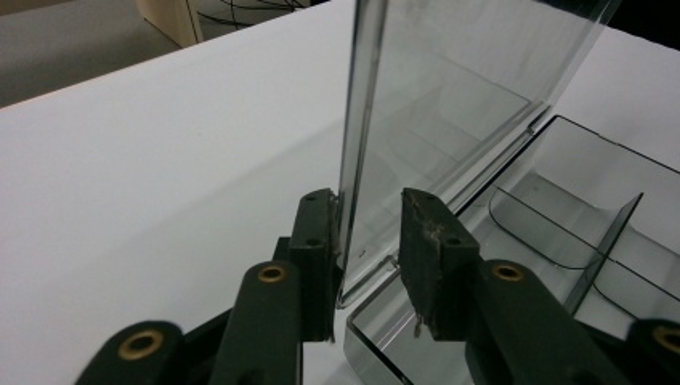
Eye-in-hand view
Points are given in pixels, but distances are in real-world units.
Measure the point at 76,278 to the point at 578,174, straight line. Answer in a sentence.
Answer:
The real-world distance between the point at 76,278 and the point at 578,174 is approximately 29.3 centimetres.
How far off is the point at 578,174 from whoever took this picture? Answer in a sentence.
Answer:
The point at 578,174 sits 21.9 centimetres from the camera.
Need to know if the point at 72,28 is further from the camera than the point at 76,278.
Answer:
Yes
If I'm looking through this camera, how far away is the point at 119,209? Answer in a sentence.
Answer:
The point at 119,209 lies at roughly 20.4 centimetres from the camera.
